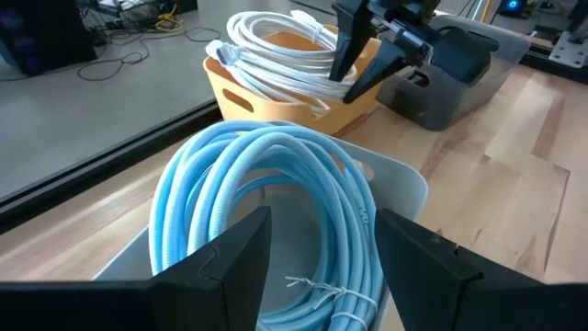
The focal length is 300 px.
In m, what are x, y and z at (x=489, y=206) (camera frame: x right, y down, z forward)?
(0.198, 0.039, 0.304)

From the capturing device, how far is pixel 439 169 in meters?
0.340

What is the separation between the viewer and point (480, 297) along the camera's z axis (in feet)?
0.176

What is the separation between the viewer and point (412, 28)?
0.823ft

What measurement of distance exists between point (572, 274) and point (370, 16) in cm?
29.1

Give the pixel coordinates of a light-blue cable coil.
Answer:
(266,175)

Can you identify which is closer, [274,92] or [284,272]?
[284,272]

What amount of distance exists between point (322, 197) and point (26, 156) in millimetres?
1835

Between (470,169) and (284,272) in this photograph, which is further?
(470,169)

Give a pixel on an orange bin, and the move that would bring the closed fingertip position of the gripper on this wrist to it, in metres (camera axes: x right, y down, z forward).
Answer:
(230,87), offset (-0.074, -0.097, 0.177)

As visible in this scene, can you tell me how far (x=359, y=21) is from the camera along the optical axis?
0.276 m

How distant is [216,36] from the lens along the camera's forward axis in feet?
8.482

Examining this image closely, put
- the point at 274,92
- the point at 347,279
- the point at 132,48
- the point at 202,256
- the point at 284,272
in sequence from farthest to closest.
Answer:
the point at 132,48 → the point at 274,92 → the point at 284,272 → the point at 347,279 → the point at 202,256

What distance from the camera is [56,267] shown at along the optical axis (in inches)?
9.15

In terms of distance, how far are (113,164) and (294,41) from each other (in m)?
0.259

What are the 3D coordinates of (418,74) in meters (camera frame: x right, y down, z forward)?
(0.148, -0.115, 0.361)

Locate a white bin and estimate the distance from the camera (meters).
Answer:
(403, 179), 0.222 meters

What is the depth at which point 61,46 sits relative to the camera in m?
1.951

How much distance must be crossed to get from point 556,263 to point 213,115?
381 millimetres

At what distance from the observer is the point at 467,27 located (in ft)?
1.533
